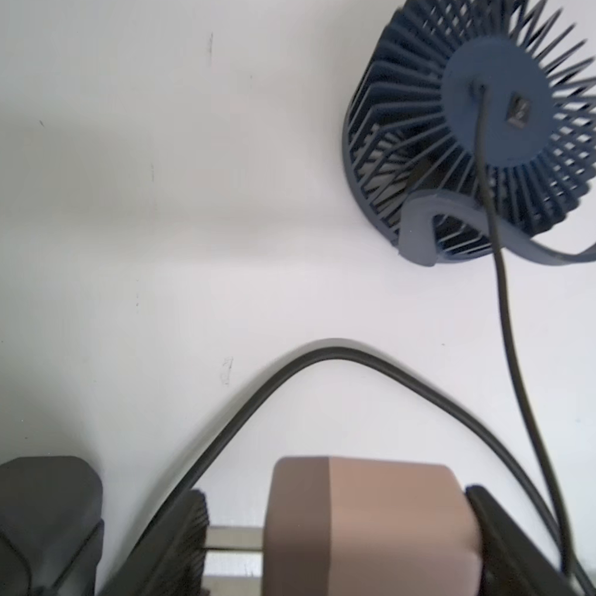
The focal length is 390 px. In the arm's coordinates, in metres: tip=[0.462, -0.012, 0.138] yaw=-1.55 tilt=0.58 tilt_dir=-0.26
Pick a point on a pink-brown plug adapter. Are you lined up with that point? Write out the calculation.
Pink-brown plug adapter: pixel (370, 551)
Where the gripper would land: (335, 509)
Offset right in the image ≈ 0.001 m
Offset up in the image ≈ 0.005 m (measured in the arm's xy plane; from this camera angle, the point appears below the landing spot)
Image right, in the arm's axes = (cos(yaw), sin(yaw)) = (cos(-1.55), sin(-1.55)) = (0.021, -1.000)
Image up, in the arm's axes = (-sin(yaw), cos(yaw)) = (1.000, 0.021)
Move = offset right × image right + offset up × image up = 0.001 × (0.021, -1.000) + 0.005 × (1.000, 0.021) = (0.005, -0.001) m
Target = tip + move = (0.462, -0.012) + (0.005, -0.001) = (0.467, -0.013) m
Length of the move = √(0.005² + (-0.001)²) = 0.005 m
Lined up (within 0.02 m)? 0.005 < 0.02, so yes
